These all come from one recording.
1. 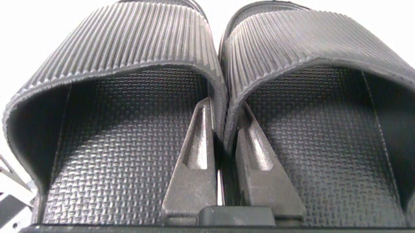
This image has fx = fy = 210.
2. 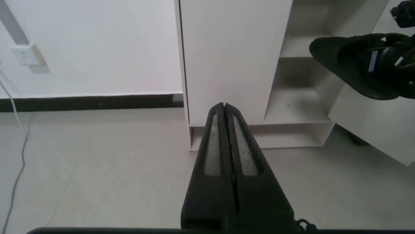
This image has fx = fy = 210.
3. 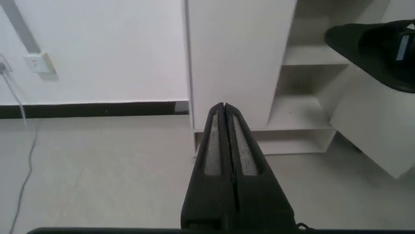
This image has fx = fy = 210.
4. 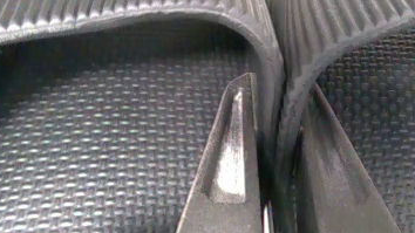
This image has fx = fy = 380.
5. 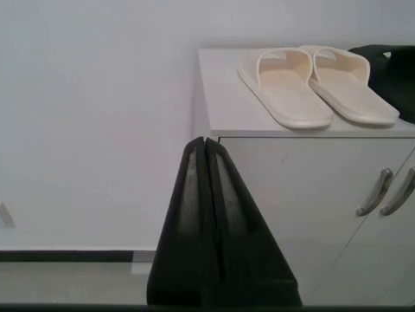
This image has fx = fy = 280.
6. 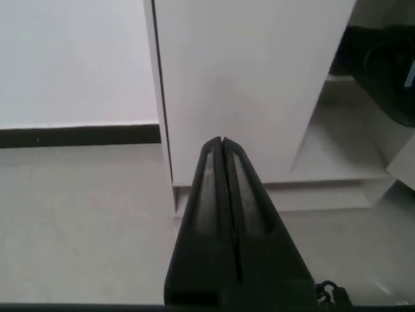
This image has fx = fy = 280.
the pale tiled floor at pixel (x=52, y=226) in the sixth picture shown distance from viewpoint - 571 millimeters
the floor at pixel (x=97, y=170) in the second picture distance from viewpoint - 638 millimeters
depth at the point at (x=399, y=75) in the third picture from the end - 151 millimeters
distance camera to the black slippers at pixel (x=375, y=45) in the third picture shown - 298 millimeters
